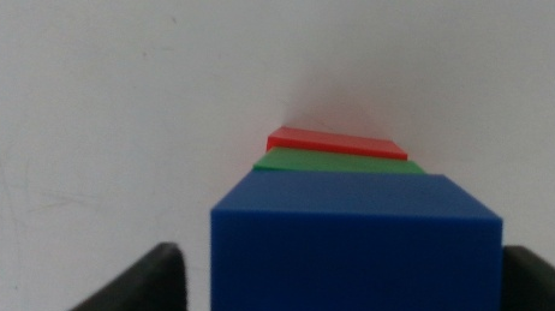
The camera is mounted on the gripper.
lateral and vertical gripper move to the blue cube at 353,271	right 0.2 cm; up 1.4 cm
